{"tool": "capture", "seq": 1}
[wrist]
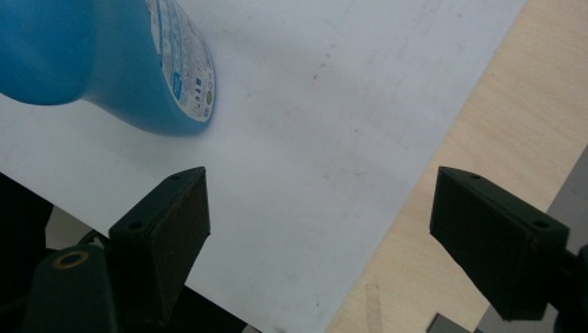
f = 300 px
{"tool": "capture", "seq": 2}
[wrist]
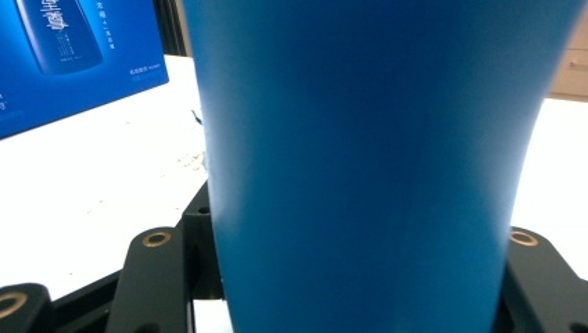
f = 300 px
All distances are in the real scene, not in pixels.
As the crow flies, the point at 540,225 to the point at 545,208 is 1.9 centimeters.
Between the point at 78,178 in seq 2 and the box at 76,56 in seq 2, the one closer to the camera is the point at 78,178 in seq 2.
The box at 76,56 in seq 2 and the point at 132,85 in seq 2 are 7.3 centimeters apart.
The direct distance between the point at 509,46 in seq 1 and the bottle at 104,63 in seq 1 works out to 30.8 centimeters.
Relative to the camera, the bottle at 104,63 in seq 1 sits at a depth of 11.4 centimeters.
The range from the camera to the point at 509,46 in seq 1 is 26.2 centimeters.
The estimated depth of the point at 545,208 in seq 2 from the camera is 18.2 centimeters.
